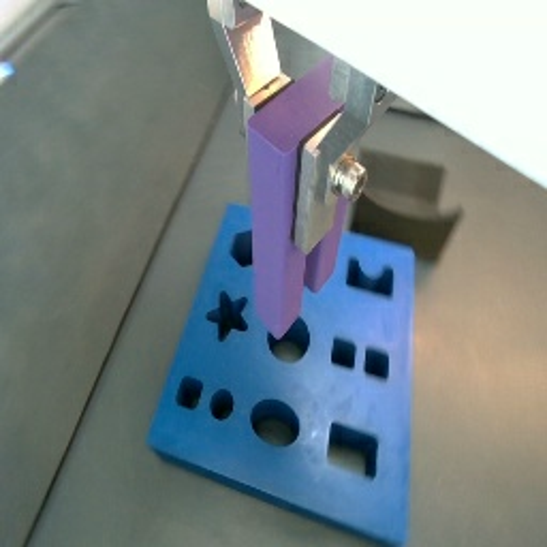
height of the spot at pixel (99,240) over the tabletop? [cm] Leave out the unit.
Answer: 5.2
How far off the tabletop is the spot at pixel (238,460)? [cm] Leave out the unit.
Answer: 4.9
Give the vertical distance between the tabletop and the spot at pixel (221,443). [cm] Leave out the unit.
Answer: 4.9
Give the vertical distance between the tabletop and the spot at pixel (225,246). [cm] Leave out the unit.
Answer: 4.8
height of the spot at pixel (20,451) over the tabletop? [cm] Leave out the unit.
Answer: 3.5
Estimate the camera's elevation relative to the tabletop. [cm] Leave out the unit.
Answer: 35.6
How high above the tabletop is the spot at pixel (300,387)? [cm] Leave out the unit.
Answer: 4.8
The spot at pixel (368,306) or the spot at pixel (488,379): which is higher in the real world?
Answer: spot at pixel (368,306)
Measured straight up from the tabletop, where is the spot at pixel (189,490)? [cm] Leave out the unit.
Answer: 0.0
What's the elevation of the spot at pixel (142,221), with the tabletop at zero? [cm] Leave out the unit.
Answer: 2.7
